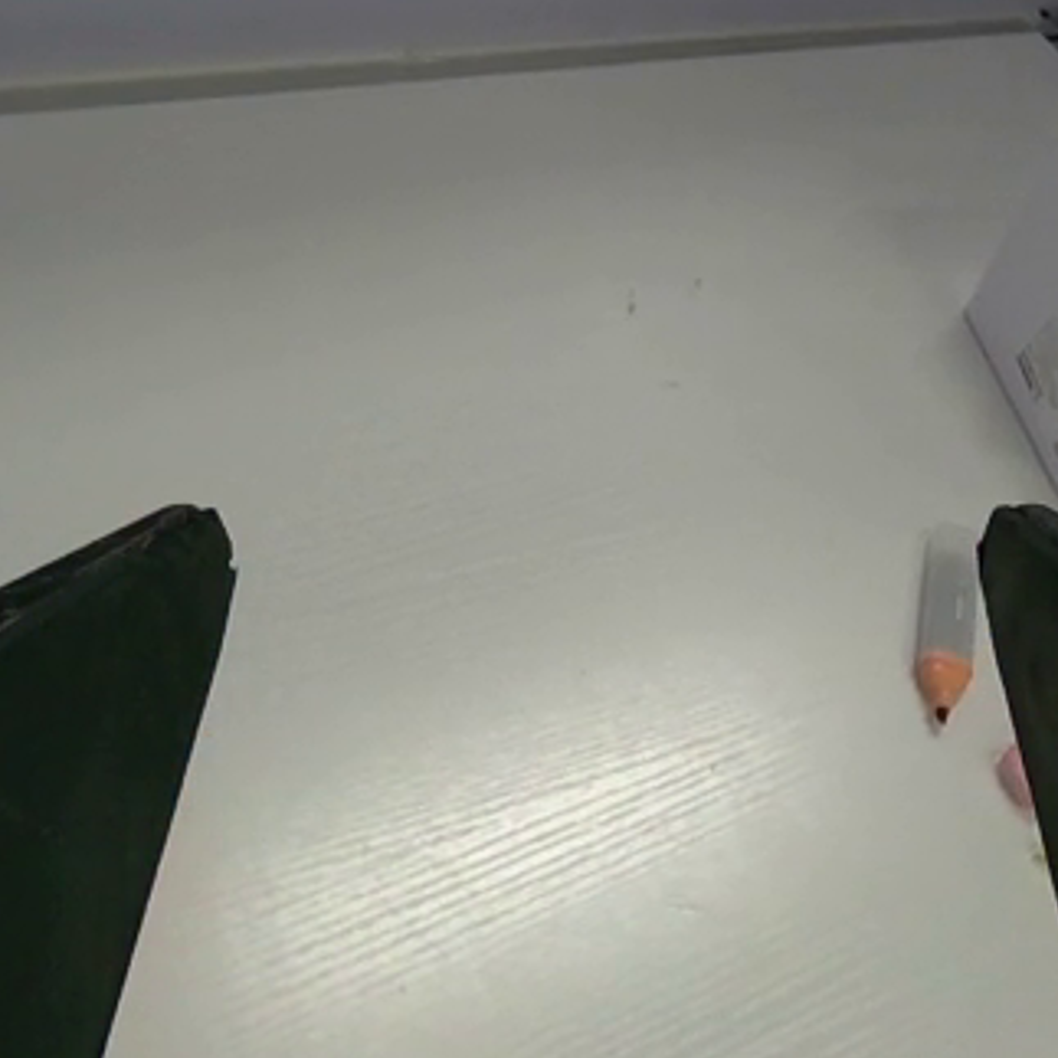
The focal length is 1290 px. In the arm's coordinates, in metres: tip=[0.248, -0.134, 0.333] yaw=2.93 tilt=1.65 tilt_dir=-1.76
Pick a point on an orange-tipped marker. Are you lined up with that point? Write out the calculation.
Orange-tipped marker: pixel (944, 663)
Spot straight below the gripper: below the picture
Offset right in the picture ≈ 0.215 m
Offset up in the picture ≈ 0.203 m
Picture right, in the arm's axes = (cos(yaw), sin(yaw)) = (cos(2.93), sin(2.93)) = (-0.978, 0.210)
Picture up, in the arm's axes = (-sin(yaw), cos(yaw)) = (-0.210, -0.978)
Move = offset right × picture right + offset up × picture up = 0.215 × (-0.978, 0.210) + 0.203 × (-0.210, -0.978) = (-0.253, -0.153) m
New position = tip + move = (0.248, -0.134) + (-0.253, -0.153) = (-0.005, -0.287) m
Distance to move = √((-0.253)² + (-0.153)²) = 0.296 m
Lined up (within 0.02 m)? 0.296 ≥ 0.02, so no
